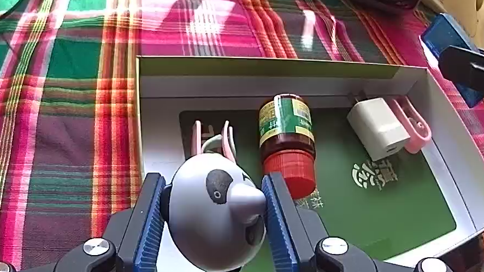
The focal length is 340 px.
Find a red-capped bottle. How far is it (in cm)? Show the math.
Pixel: (286, 140)
Edge pixels: (259, 149), (314, 145)
Apparent size = √((314 − 259)² + (149 − 145)²) = 55 px
Real size ≈ 3.0 cm
Distance from the camera = focal length × real size ÷ apparent size = 340 × 3.0 ÷ 55 = 18.5 cm
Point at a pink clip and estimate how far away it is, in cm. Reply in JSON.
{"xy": [412, 118], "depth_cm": 23.2}
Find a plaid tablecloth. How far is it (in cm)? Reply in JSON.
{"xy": [37, 161], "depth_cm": 16.9}
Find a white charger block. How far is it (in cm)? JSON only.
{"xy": [376, 129], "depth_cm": 20.7}
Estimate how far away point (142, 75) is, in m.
0.198
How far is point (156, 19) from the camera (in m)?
0.271
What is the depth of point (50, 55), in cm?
22.2
